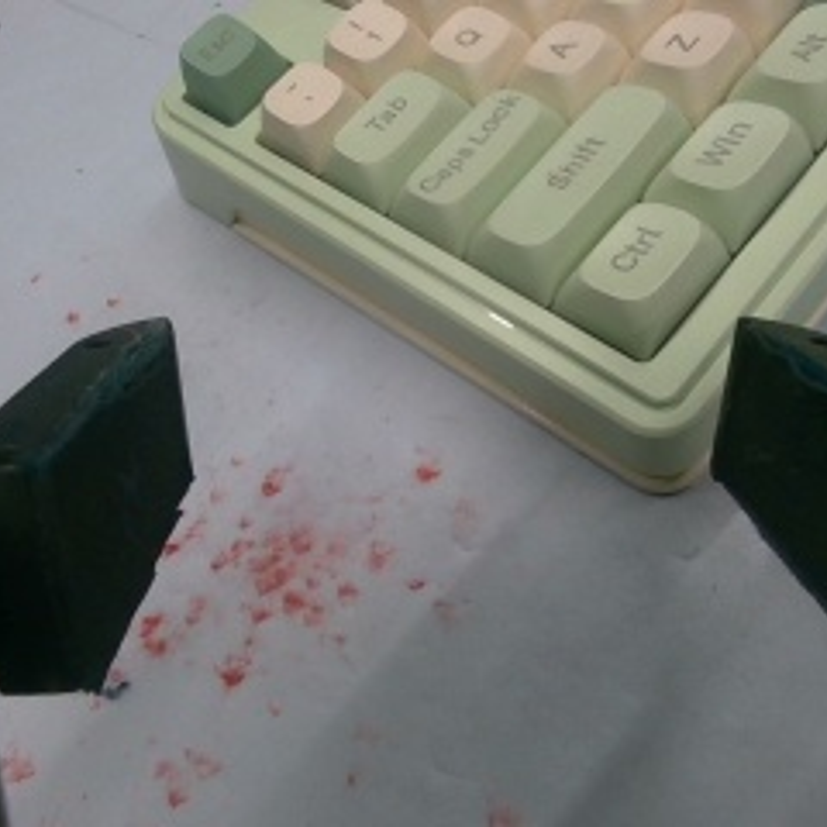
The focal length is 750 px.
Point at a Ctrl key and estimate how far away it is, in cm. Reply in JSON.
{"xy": [639, 260], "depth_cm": 11.2}
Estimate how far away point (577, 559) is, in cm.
12.4
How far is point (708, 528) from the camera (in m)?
0.120
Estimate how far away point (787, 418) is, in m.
0.088
